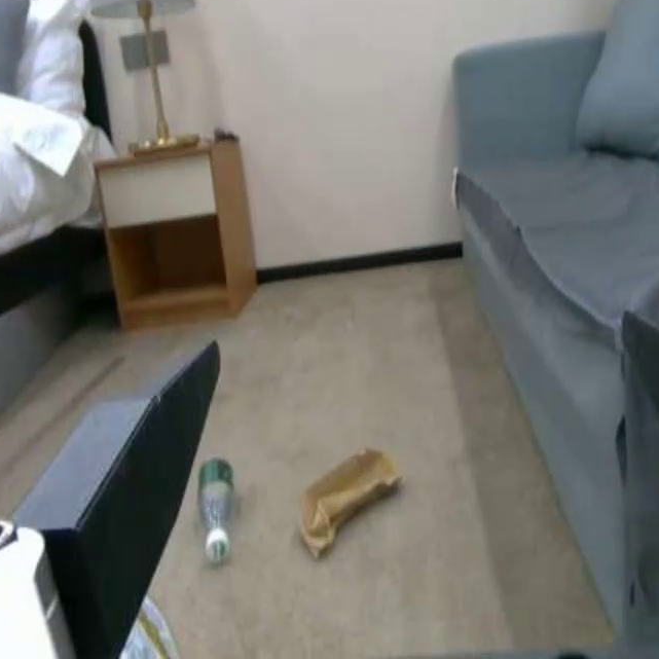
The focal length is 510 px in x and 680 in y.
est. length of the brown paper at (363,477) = 7 inches
